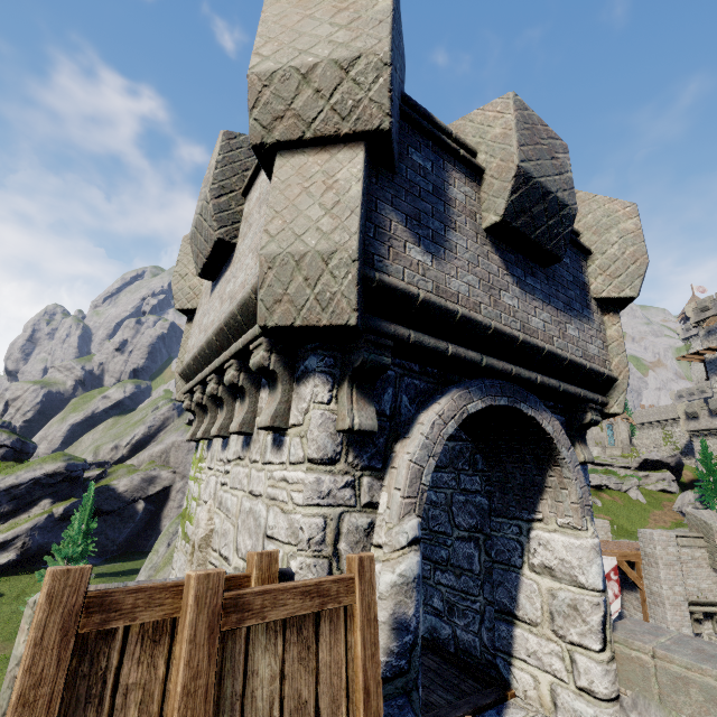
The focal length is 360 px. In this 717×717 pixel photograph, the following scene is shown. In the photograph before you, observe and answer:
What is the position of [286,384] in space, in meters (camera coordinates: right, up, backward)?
(-0.69, -0.25, -3.45)

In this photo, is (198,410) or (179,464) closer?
(198,410)

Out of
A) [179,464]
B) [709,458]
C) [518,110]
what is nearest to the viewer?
[518,110]

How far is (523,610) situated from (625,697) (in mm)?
1236

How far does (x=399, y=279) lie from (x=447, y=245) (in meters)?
0.93

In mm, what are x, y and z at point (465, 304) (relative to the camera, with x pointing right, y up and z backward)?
(1149, 584, -3852)

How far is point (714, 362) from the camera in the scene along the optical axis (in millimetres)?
49312

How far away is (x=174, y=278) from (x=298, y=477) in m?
6.22

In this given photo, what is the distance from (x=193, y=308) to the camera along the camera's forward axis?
7.22 metres

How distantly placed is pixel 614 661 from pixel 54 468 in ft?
191

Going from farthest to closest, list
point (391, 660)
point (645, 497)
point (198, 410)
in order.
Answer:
point (645, 497), point (198, 410), point (391, 660)

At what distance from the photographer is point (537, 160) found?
442 centimetres

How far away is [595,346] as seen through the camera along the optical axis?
5.45 m

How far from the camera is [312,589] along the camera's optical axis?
6.86ft

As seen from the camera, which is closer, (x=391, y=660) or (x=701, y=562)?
(x=391, y=660)

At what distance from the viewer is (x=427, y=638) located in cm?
629

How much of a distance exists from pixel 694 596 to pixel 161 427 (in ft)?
253

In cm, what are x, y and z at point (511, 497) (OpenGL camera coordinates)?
(234, -214, -549)

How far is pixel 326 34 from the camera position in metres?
3.30

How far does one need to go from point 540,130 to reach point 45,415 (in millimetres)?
101354

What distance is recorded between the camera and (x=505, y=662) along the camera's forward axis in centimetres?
505

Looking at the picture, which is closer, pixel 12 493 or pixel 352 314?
pixel 352 314

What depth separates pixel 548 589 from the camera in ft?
15.8
